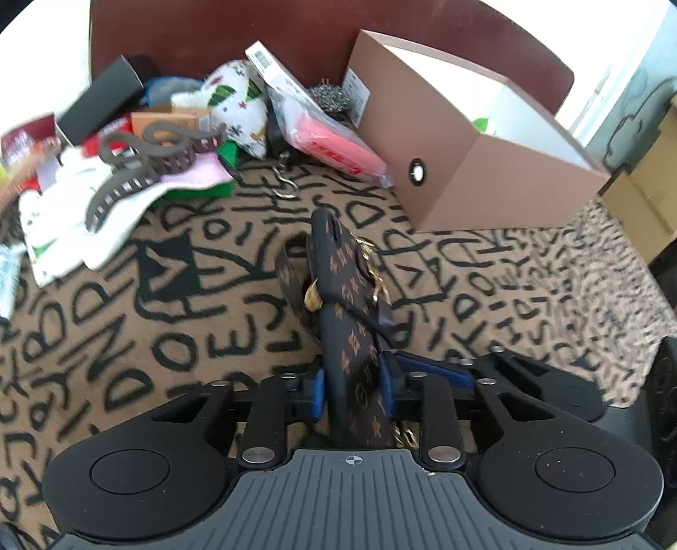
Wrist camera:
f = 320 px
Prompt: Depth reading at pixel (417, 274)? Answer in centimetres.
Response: Depth: 25.3 cm.

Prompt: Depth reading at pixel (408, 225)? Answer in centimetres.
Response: Depth: 29.1 cm.

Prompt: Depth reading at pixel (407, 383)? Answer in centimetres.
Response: Depth: 10.4 cm.

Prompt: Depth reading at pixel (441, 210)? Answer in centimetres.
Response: Depth: 27.0 cm.

